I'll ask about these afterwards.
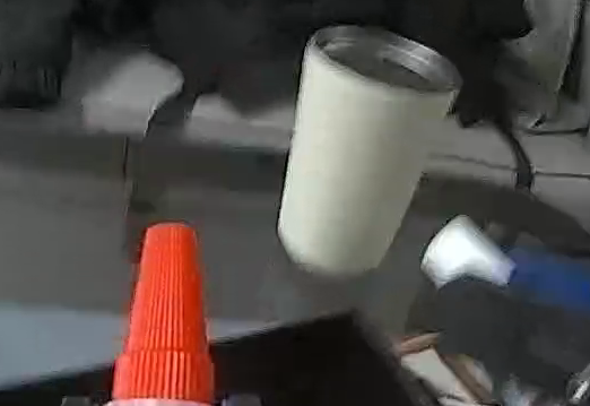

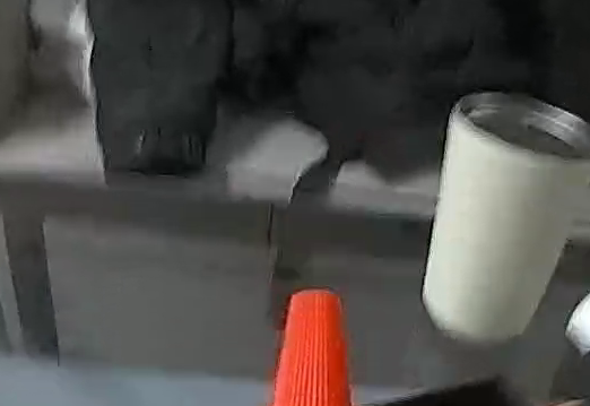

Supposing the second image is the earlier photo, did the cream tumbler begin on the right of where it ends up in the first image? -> yes
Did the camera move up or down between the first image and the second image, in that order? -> up
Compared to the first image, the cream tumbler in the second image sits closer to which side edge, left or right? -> right
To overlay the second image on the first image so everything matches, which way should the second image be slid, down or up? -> up
